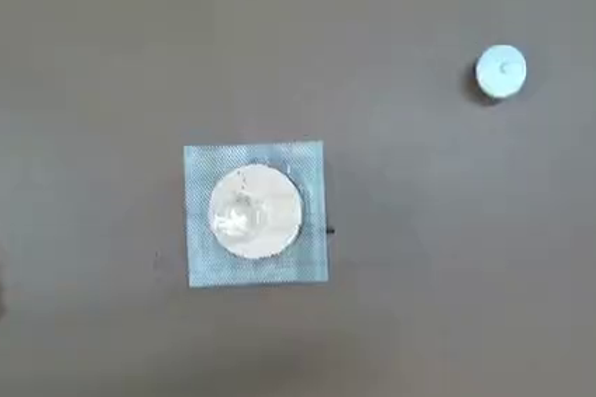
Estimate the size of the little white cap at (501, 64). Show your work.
Actual size ≈ 5.3 cm
Opposite edges: (501, 45), (501, 98)
Size in the image = 98 - 45 = 53 px
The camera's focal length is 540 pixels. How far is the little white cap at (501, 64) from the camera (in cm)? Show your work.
Distance from the camera = focal length * actual size / size in the image = 540 * 5.3 / 53 = 54.0 cm
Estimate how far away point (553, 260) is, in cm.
61.2
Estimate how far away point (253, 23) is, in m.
0.59
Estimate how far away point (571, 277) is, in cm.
61.4
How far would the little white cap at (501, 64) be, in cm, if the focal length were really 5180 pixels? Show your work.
Distance from the camera = focal length * actual size / size in the image = 5180 * 5.3 / 53 = 518.0 cm
